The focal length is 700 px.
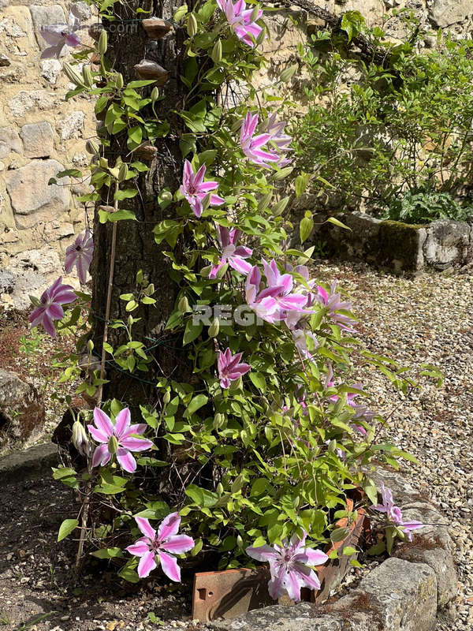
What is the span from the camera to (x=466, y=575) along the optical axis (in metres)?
2.43

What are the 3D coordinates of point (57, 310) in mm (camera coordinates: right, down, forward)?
(-495, -14, 1935)

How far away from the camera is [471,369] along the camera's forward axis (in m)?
4.03

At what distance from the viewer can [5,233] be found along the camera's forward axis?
4.31 meters

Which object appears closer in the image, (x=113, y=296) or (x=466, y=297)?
(x=113, y=296)

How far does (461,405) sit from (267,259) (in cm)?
212

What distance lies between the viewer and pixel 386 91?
246 inches

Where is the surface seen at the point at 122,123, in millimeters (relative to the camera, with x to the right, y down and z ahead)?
(-288, -485, 1763)

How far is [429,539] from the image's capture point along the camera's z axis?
7.08ft

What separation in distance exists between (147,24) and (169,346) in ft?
2.75

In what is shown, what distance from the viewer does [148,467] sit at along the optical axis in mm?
1989

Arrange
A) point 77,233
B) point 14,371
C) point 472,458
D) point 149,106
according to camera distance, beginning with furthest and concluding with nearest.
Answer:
point 77,233 → point 14,371 → point 472,458 → point 149,106

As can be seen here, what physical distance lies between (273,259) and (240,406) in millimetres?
403

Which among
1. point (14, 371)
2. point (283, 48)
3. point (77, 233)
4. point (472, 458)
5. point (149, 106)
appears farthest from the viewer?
point (283, 48)

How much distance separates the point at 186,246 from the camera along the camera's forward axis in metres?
1.92

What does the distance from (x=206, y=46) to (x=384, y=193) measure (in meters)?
4.61

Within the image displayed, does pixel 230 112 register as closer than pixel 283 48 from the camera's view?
Yes

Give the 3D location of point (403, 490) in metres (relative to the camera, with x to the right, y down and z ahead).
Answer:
(0.58, 0.61, 2.43)

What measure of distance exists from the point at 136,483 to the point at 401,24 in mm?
5703

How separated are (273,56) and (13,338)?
10.1 ft

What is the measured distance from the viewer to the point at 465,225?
18.5 feet

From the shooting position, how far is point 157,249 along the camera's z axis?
75.3 inches

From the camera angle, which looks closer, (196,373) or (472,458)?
(196,373)
